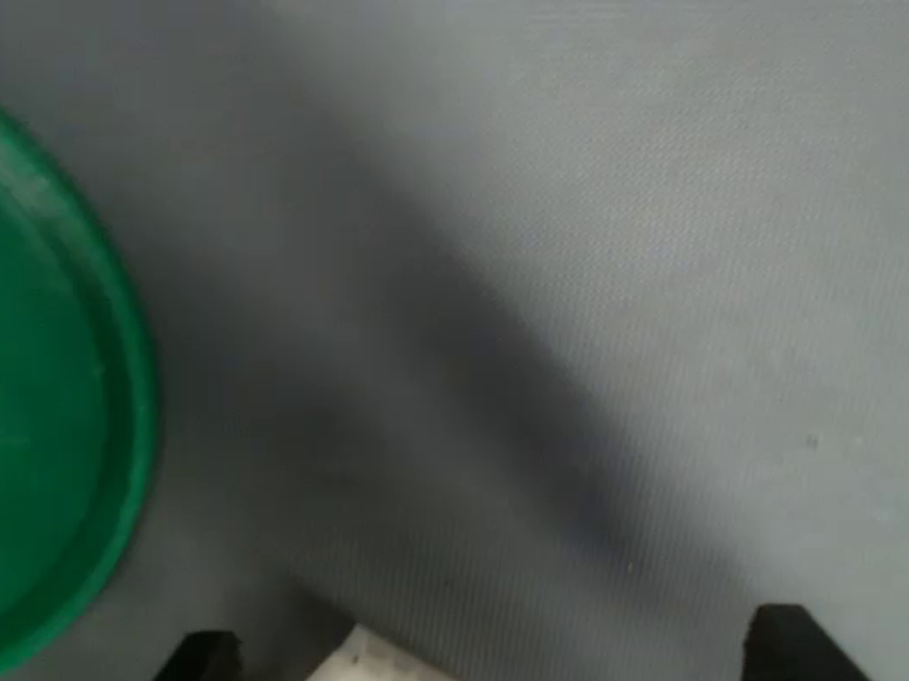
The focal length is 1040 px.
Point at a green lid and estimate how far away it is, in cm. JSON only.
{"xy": [24, 392], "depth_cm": 12.8}
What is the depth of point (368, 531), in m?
0.139
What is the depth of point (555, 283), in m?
0.128
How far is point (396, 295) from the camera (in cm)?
12.8
